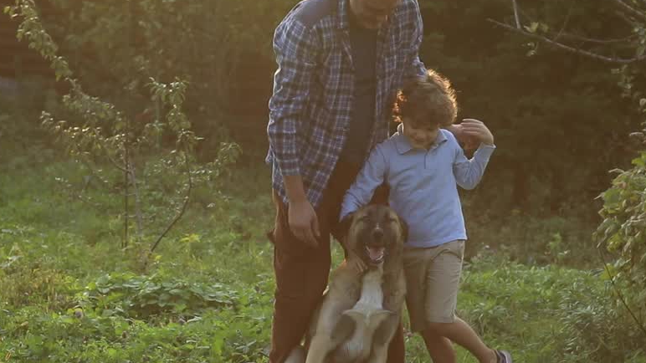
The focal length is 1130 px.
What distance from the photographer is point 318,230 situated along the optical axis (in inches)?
198

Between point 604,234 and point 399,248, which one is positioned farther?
point 604,234

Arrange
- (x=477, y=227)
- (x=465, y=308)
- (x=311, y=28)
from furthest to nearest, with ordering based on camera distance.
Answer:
(x=477, y=227)
(x=465, y=308)
(x=311, y=28)

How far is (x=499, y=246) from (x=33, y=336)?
22.7 feet

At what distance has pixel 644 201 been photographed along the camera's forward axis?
6267 mm

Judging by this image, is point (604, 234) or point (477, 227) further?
point (477, 227)

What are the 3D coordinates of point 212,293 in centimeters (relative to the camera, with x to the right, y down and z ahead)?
(-70, 71, 717)

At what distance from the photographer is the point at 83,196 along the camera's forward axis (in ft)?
37.1

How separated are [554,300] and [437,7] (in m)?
5.76

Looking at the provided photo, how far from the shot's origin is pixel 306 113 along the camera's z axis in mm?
5120

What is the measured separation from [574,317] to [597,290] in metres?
0.91

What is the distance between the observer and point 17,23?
1568 centimetres

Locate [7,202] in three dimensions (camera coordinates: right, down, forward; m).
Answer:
(-3.05, 0.21, 10.96)

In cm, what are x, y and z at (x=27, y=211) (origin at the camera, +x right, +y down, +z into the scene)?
(-274, 28, 1052)

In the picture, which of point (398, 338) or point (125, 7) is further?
point (125, 7)

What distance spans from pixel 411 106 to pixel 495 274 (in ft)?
12.5

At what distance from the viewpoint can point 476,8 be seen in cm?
1297

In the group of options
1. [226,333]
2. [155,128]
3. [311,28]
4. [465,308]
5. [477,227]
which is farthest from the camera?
[477,227]

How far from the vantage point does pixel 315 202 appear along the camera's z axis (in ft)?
17.0

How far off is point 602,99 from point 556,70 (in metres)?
0.66

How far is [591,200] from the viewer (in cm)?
1344

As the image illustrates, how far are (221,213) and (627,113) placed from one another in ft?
17.1

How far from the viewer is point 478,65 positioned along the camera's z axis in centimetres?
1298
